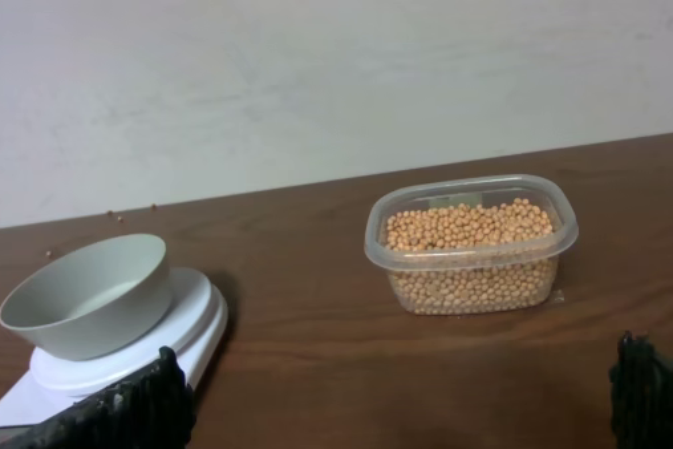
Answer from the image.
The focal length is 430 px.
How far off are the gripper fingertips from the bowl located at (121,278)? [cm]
about 37.8 centimetres
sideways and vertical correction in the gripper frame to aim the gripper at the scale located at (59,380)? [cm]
24.2 centimetres to the left, then 15.3 centimetres down
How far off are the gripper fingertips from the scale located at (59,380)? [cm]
about 33.1 centimetres
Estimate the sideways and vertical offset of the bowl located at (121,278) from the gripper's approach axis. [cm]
24.4 centimetres to the left, then 12.3 centimetres down
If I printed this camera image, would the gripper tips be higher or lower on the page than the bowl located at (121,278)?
lower
